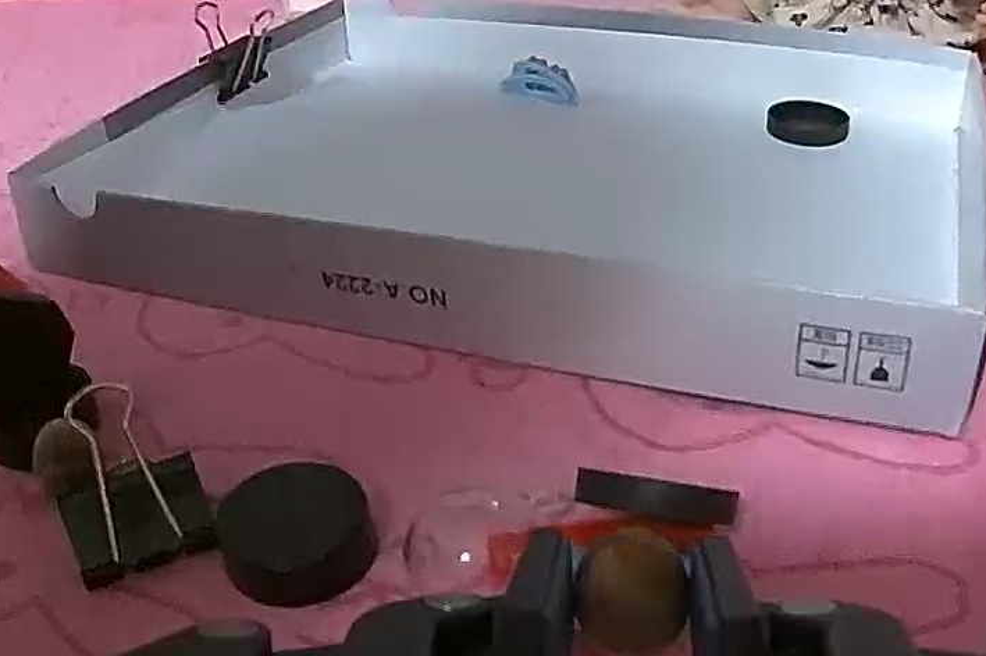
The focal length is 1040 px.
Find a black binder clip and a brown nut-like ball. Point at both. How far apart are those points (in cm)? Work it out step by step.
Black binder clip: at (141, 516), depth ≈ 20.1 cm
Brown nut-like ball: at (636, 573), depth ≈ 12.8 cm
Gap across the image ≈ 10.6 cm
Depth gap = 20.1 - 12.8 = 7.3 cm
Total distance = sqrt(gap across the image^2 + depth gap^2) = sqrt(10.6^2 + 7.3^2) = 12.9 cm
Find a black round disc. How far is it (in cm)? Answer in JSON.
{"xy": [295, 528], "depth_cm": 20.1}
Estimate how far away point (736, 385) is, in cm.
25.2
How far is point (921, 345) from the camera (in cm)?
23.2
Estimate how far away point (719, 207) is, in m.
0.35
